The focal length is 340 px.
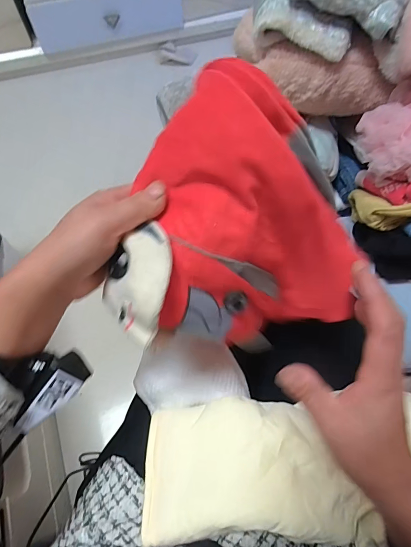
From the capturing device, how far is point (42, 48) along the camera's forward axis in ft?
4.429

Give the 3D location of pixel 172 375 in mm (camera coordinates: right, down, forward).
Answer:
(-39, 121, 397)

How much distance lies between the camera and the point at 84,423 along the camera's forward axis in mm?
773

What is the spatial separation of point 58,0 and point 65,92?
13.19 inches

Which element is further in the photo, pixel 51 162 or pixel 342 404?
pixel 51 162

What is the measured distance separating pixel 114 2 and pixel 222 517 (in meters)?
1.642

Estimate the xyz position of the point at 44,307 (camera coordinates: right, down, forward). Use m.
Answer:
(-0.120, 0.025, 0.251)

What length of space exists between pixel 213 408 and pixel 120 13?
5.095 feet

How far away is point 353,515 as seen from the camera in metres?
0.320

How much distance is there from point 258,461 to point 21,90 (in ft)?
5.384

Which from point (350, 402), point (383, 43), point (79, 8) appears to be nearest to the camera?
point (350, 402)

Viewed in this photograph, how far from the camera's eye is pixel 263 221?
0.908 feet

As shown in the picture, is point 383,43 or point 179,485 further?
point 383,43

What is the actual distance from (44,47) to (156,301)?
1571mm

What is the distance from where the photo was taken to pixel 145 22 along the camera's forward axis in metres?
1.390

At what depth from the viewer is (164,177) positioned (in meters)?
0.254

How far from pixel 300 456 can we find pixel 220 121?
0.314 metres

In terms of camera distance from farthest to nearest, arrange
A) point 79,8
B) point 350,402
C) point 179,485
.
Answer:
point 79,8 → point 179,485 → point 350,402

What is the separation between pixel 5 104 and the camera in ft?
4.543

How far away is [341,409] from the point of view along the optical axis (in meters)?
0.225

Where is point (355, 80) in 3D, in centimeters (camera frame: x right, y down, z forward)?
(20.7, -26.7, 46.6)

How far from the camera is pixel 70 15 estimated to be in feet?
4.237

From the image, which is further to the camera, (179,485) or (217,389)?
(217,389)
